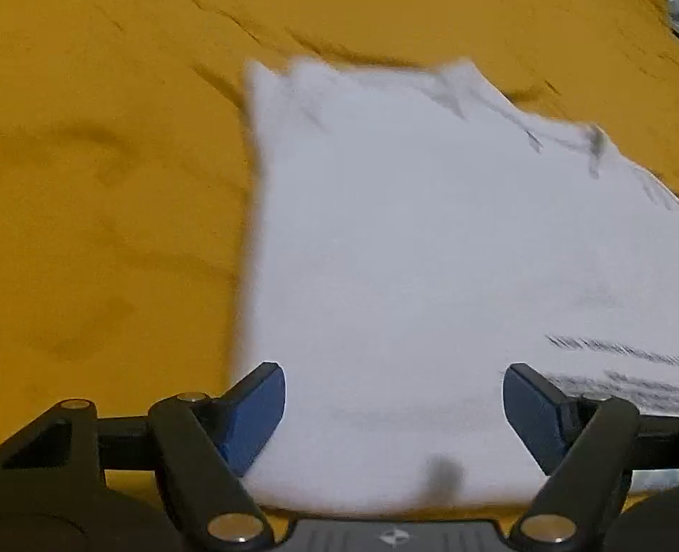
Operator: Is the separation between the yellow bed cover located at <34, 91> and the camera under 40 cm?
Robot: yes
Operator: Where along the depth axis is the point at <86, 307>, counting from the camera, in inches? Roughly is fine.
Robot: 7 in
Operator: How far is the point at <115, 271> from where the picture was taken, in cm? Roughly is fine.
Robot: 20 cm
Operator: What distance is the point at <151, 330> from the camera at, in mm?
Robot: 199 mm
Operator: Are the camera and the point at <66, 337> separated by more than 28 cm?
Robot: no
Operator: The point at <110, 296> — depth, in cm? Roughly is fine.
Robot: 20 cm
